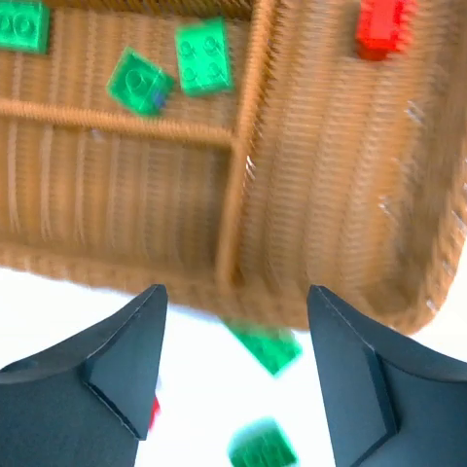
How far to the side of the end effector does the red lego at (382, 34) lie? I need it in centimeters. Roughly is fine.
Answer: Looks like 8 centimeters to the right.
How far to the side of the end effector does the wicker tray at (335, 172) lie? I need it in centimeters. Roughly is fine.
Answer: Looks like 6 centimeters to the right.
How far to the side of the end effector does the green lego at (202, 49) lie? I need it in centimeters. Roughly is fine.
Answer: Looks like 2 centimeters to the left.
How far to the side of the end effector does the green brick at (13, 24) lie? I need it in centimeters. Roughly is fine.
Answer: Looks like 16 centimeters to the left.
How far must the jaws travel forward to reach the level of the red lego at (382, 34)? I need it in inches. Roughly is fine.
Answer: About 6 inches.
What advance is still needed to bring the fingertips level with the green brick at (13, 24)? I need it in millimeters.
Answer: The green brick at (13, 24) is 212 millimeters ahead.
